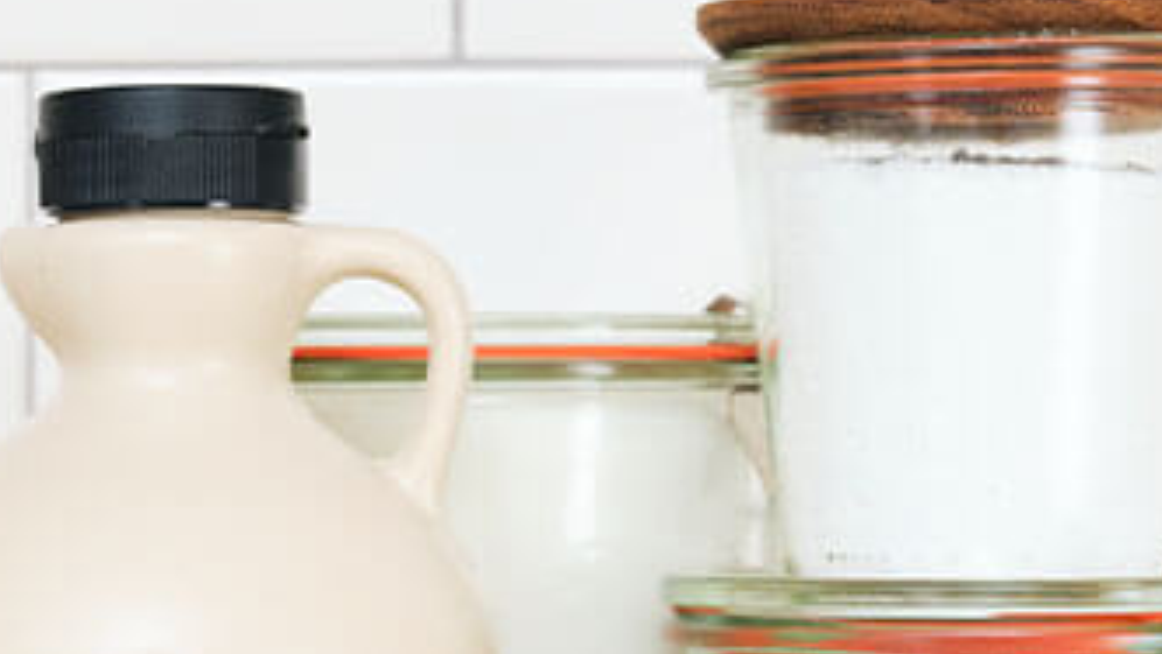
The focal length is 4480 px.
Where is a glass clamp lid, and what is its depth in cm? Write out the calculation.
Location: (540, 351)
Opposite edges: (292, 354), (757, 347)
Size in the image = √((757 − 292)² + (354 − 347)²) = 465 px
True size ≈ 8.5 cm
Distance = focal length × true size / size in the image = 4480 × 8.5 / 465 = 81.9 cm
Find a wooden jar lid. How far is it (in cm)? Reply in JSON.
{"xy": [981, 15], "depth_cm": 78.3}
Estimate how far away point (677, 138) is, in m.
0.942
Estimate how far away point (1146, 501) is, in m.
0.791
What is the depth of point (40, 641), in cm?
73.0
